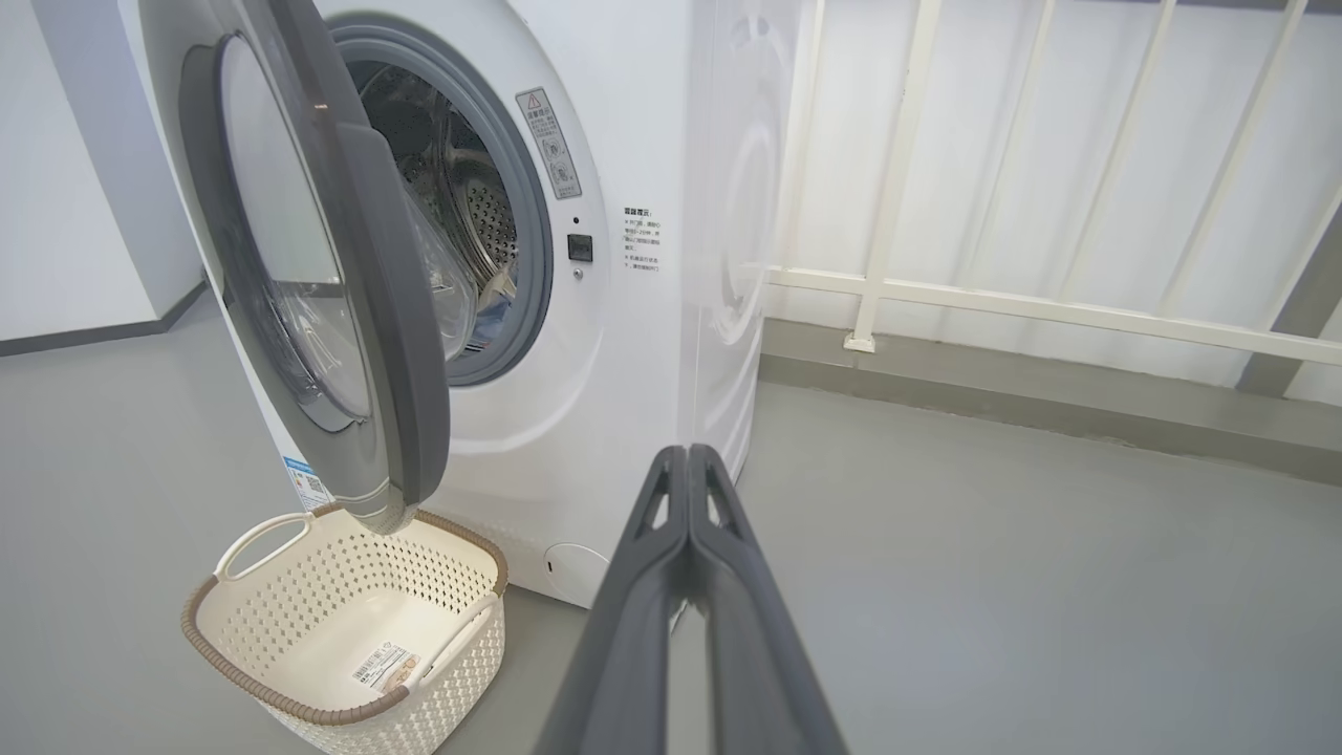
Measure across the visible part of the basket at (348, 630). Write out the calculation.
Actual size ≈ 23.2 cm
Opposite edges: (280, 720), (435, 516)
Apparent size = √((435 - 280)² + (720 - 516)²) = 256 px
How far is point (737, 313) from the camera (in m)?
0.586
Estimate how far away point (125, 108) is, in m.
1.422
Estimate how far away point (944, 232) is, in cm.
108.1
